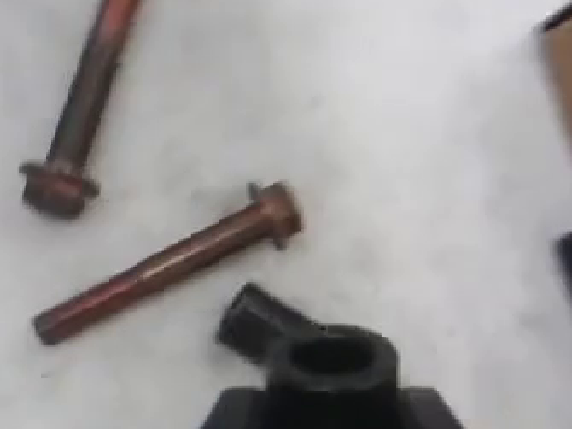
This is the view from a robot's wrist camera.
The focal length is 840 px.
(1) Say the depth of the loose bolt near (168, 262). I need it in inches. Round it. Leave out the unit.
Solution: 9
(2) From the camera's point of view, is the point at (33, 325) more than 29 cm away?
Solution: nope
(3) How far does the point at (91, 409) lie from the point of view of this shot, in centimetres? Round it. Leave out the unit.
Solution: 23
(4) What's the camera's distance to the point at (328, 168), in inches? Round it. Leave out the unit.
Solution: 9
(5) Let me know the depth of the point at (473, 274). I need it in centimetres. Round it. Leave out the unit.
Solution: 25
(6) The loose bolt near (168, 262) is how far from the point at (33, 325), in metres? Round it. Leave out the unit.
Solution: 0.04
